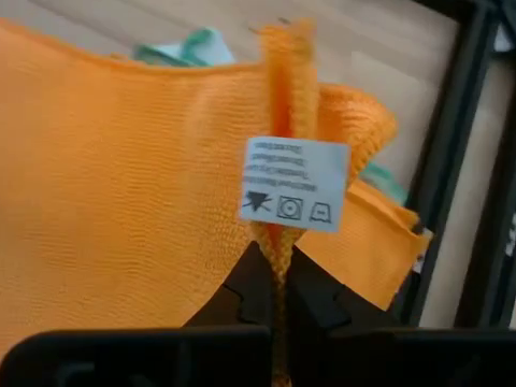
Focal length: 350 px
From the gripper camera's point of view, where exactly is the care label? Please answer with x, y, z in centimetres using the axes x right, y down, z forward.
(1.1, -0.6, 8.2)
